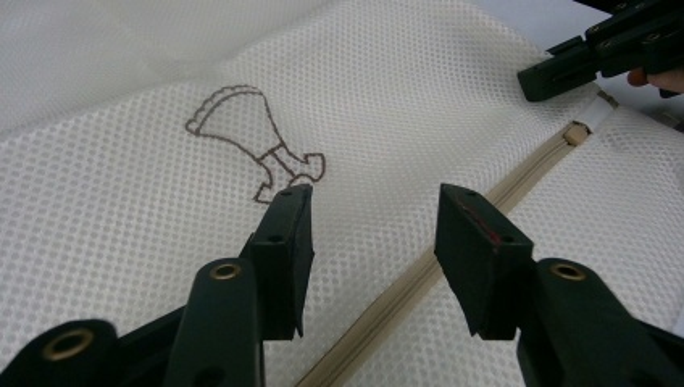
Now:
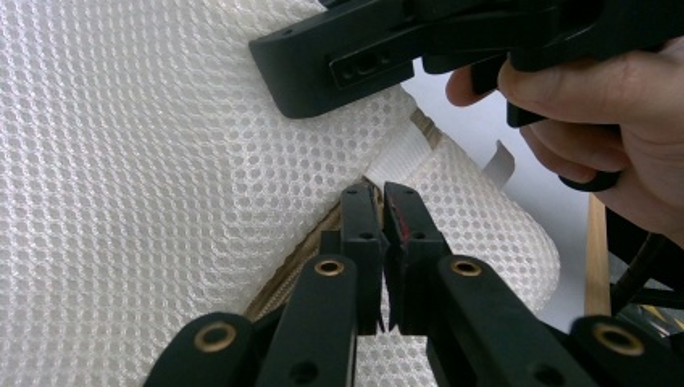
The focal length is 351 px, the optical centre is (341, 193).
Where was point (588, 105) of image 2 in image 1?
out of view
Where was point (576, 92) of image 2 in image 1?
out of view
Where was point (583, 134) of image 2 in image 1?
out of view
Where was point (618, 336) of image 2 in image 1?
on the gripper
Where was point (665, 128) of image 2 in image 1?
out of view
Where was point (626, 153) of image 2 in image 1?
out of view
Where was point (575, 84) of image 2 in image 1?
out of view
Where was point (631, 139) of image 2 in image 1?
out of view
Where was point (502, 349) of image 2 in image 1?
on the gripper
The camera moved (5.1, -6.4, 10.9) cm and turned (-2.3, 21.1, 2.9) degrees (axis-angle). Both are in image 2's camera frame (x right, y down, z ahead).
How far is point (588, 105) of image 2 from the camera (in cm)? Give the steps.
In image 1: out of view, so can't triangulate
Depth by eye: about 8.9 cm
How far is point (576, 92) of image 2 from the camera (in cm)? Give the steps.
In image 1: out of view, so can't triangulate
Depth by eye: about 8.8 cm
